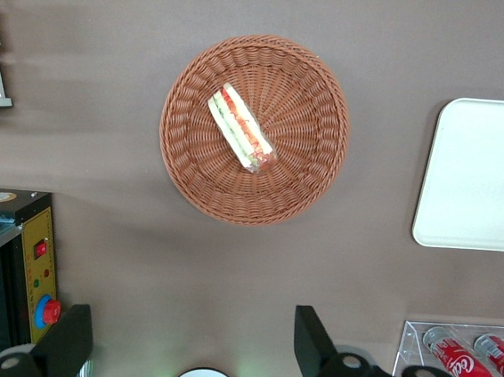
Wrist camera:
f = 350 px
The sandwich near 241,127 width in cm? Roughly is fine.
I'd put it at 5 centimeters.
Width of the round reddish-brown basket near 307,159 please. Use cm. Roughly is fine.
About 29 centimeters, judging by the image.
Quick one: the sandwich near 241,127 or the round reddish-brown basket near 307,159, which is farther out from the camera?
The round reddish-brown basket, it's more distant.
So how far away from us is the cream tray near 468,174 in this picture in cm? Roughly is fine.
Maybe 60 centimeters.
What distance is there between the round reddish-brown basket near 307,159 and the sandwich near 241,127 in cm? Roughly is fine.
Around 16 centimeters, point to point.
